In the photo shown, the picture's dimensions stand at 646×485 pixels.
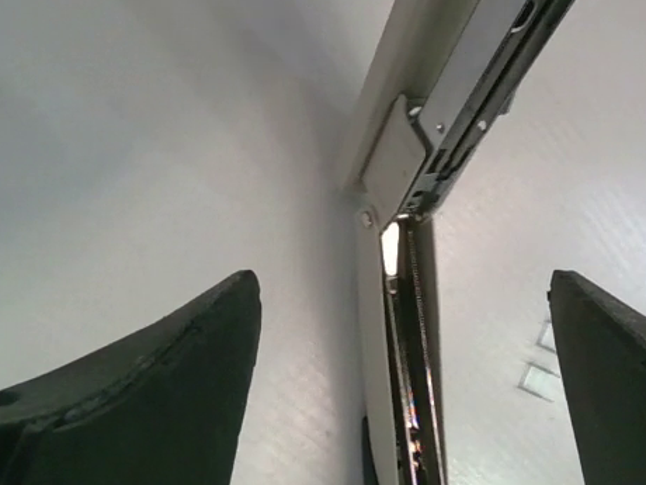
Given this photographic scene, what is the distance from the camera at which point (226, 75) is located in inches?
7.88

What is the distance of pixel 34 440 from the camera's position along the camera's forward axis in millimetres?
66

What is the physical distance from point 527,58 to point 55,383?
11.8 centimetres

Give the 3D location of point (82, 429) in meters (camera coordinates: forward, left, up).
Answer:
(0.075, 0.027, -0.021)

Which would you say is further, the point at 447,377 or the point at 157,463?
the point at 447,377

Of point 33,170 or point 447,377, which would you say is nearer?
point 33,170

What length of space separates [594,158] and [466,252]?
0.285 ft

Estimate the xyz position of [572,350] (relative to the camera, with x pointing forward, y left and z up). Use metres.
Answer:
(0.125, -0.054, -0.023)

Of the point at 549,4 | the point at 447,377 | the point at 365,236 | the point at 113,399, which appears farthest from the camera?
the point at 447,377

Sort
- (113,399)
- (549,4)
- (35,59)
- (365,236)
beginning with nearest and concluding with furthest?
1. (113,399)
2. (549,4)
3. (35,59)
4. (365,236)

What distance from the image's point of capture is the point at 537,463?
0.935ft

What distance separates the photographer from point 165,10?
0.623 feet

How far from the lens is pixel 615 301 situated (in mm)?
112

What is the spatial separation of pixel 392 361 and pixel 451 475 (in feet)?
0.27

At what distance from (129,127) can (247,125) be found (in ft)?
0.12

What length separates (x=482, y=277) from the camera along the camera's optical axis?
256mm

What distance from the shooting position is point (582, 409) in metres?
0.12

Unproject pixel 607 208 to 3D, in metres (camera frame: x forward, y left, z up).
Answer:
(0.284, -0.141, 0.017)

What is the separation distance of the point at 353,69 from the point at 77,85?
8.9cm

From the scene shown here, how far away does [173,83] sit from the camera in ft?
0.64

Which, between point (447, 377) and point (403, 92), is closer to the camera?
point (403, 92)

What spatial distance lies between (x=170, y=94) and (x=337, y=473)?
15.0 centimetres

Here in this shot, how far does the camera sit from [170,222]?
0.655 ft
